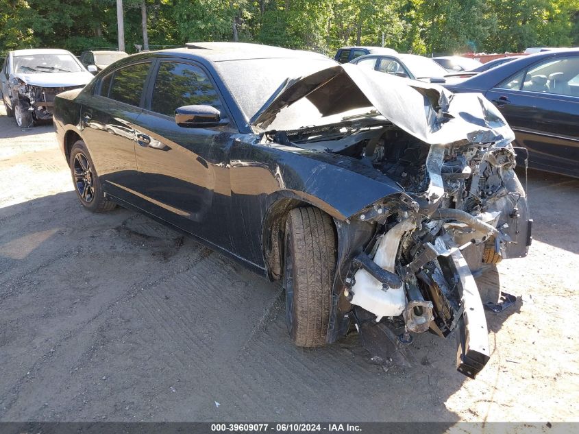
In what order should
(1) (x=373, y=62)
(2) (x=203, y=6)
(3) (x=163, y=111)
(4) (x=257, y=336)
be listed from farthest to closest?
(2) (x=203, y=6) → (1) (x=373, y=62) → (3) (x=163, y=111) → (4) (x=257, y=336)

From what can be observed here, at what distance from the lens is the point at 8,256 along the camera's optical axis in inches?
170

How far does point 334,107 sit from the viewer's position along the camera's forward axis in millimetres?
3377

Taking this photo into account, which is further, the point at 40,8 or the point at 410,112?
the point at 40,8

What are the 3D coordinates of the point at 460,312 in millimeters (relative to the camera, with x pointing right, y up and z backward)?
(839, -470, -2348)

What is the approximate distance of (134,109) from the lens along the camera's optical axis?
4.21 metres

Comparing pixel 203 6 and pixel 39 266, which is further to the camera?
pixel 203 6

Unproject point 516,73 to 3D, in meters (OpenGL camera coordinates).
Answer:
(2.72, 1.71, -5.73)

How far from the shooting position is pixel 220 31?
2259cm

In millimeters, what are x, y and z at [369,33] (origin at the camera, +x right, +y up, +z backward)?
(4416, 10115, -26391)

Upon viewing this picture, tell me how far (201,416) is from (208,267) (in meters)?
1.68

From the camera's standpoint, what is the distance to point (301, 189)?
2686 millimetres

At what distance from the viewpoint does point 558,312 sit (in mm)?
3346

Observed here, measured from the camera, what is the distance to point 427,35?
1043 inches

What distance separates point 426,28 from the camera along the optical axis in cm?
2653

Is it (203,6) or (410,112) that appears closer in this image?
(410,112)

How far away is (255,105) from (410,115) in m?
1.24

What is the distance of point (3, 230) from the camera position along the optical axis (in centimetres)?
488

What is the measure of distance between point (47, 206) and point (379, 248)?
4470mm

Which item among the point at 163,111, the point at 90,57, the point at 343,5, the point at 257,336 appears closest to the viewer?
the point at 257,336

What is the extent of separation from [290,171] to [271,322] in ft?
3.65

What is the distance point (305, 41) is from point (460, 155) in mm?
23950

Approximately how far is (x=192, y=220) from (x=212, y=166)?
560 millimetres
